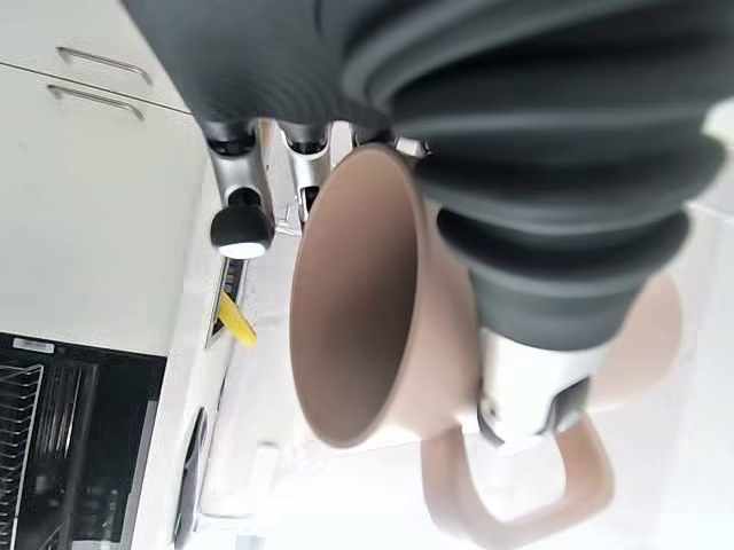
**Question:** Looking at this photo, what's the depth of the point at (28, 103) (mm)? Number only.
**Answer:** 524

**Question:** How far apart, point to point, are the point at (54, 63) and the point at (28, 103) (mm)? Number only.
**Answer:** 73

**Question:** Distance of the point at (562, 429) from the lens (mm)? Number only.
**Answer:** 83

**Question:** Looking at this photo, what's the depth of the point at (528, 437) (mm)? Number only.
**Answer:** 86

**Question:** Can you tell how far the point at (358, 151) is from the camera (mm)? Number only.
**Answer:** 105

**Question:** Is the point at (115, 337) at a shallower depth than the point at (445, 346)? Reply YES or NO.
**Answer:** NO.

